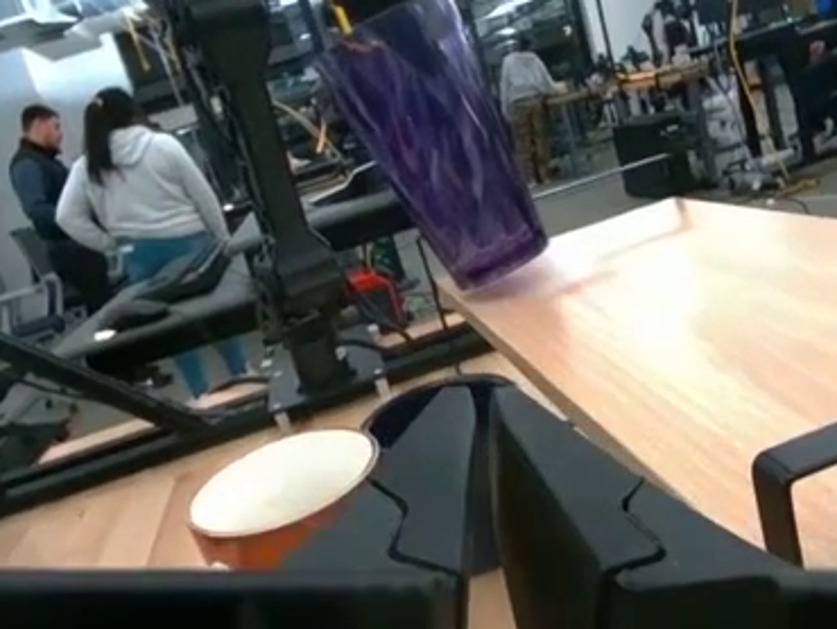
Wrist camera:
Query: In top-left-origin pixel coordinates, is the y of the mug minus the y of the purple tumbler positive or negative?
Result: Positive
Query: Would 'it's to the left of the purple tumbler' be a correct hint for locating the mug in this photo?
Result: Yes
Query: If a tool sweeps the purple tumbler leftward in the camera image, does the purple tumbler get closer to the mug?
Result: Yes
